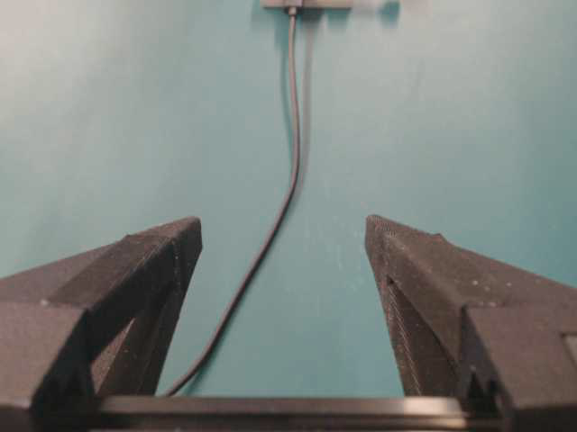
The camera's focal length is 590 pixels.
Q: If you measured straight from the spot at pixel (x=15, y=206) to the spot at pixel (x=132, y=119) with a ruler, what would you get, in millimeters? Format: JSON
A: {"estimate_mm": 90}
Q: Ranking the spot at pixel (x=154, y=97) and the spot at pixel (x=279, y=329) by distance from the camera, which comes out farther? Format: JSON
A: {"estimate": "spot at pixel (x=154, y=97)"}
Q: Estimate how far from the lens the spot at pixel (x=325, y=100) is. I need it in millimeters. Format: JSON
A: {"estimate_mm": 380}
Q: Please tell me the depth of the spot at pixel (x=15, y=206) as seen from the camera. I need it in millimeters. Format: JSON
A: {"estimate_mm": 332}
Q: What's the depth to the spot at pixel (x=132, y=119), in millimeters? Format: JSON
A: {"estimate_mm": 373}
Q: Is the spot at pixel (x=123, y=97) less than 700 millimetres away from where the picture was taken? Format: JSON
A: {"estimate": true}
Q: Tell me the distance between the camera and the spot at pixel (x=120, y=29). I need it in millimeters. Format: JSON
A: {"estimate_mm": 427}
